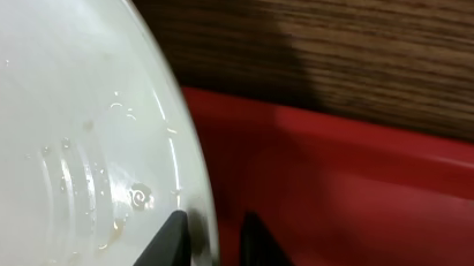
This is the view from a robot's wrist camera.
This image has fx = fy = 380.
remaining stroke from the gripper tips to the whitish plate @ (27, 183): 1.6 cm
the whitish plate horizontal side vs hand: left
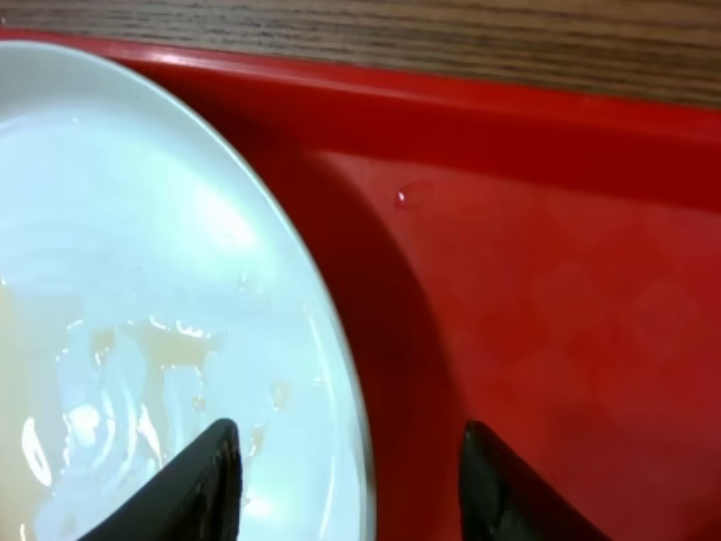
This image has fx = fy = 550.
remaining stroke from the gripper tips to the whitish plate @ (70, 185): 5.3 cm
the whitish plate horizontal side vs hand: left
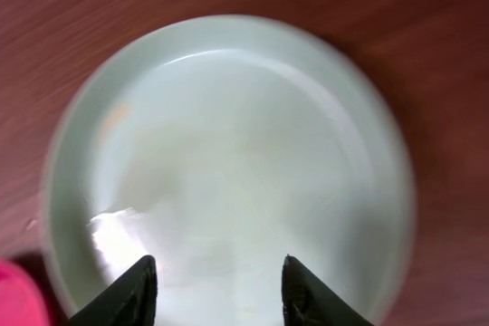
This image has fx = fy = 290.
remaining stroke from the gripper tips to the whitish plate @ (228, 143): 8.4 cm
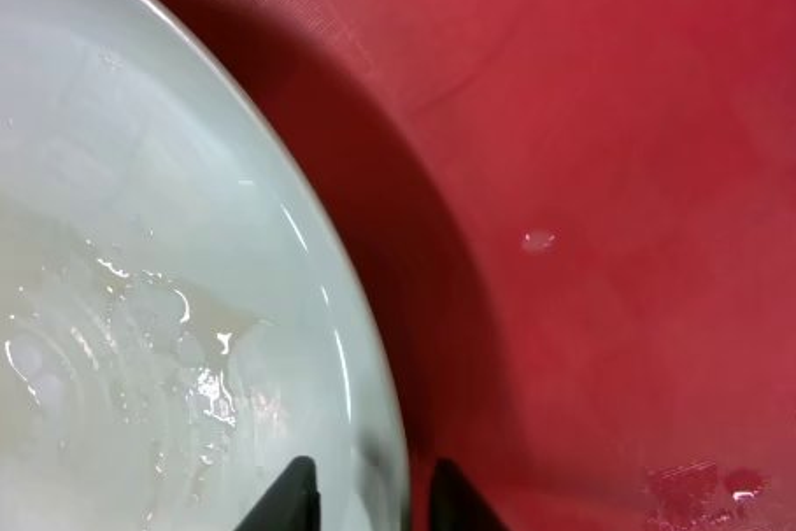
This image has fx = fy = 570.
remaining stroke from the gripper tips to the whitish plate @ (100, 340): 2.1 cm
